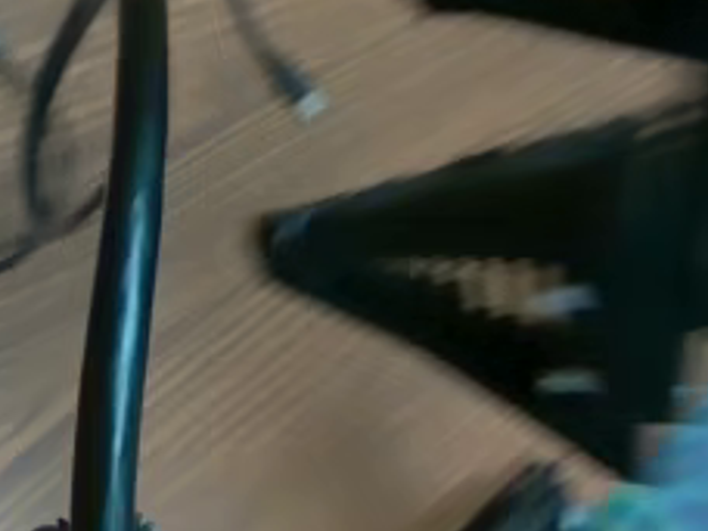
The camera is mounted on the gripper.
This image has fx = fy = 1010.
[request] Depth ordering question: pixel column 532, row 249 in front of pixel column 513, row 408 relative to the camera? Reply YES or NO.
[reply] YES.
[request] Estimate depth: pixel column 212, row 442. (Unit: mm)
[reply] That's 543 mm.
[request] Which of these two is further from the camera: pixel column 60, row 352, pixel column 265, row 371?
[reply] pixel column 265, row 371
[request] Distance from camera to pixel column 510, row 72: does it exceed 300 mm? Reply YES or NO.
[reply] YES.
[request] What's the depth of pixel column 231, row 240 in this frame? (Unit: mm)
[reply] The depth is 562 mm.
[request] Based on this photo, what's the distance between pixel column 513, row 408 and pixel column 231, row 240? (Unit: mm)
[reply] About 384 mm.
